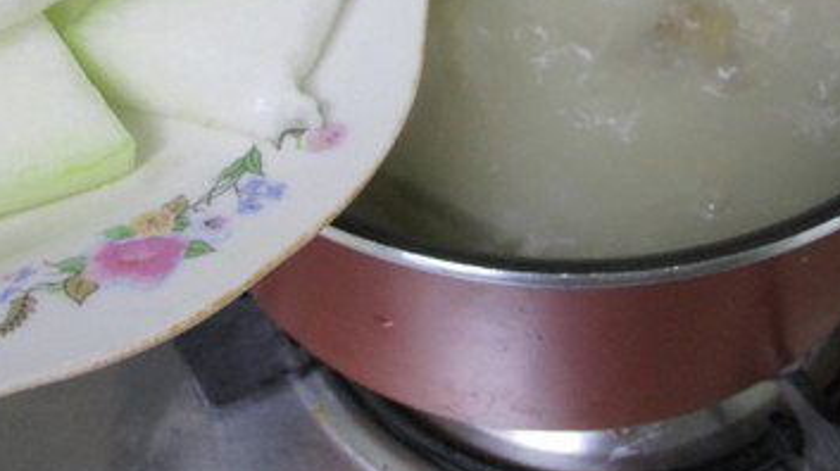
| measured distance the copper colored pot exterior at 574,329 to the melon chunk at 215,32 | 11.2 cm |
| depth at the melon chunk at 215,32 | 43.2 cm |
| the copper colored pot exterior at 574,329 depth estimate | 46.7 cm |
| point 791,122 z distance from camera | 53.4 cm |
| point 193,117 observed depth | 43.0 cm |
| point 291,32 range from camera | 42.7 cm |
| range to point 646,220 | 51.0 cm |
